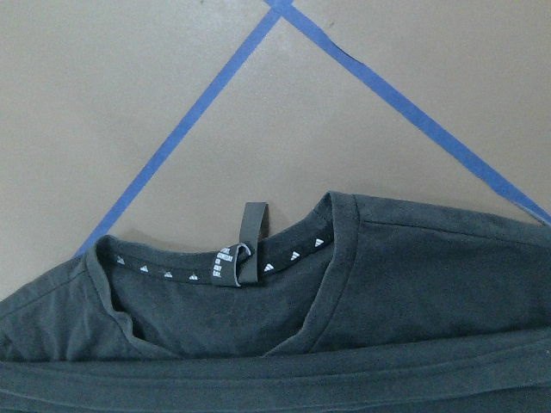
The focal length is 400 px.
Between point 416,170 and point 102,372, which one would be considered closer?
point 416,170

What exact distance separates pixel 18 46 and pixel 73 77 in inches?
2.57

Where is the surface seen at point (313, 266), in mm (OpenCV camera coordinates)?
(24, 40, 261)

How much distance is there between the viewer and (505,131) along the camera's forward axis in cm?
24.2

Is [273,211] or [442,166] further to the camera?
[273,211]

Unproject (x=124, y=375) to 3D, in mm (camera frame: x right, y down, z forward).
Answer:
(-111, 125, 291)

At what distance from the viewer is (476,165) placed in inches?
9.68

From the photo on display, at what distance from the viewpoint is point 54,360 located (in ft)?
1.03

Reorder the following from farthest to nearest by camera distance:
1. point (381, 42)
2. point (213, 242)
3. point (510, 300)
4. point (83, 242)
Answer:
point (83, 242)
point (213, 242)
point (381, 42)
point (510, 300)

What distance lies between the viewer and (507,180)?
24.2 cm

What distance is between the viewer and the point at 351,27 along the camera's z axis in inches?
10.53

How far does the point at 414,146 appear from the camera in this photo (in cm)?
25.5

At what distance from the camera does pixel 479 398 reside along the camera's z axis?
0.762ft

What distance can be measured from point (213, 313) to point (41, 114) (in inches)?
8.52

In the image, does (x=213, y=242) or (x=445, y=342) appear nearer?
(x=445, y=342)

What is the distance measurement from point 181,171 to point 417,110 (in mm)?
170

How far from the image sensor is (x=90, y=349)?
305 millimetres

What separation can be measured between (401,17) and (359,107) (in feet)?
0.21

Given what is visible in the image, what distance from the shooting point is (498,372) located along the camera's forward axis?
22.7 centimetres

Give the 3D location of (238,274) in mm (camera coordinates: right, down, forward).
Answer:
(-26, 47, 270)

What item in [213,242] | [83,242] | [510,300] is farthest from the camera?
[83,242]

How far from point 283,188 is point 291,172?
0.01m

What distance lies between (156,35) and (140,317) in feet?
0.70
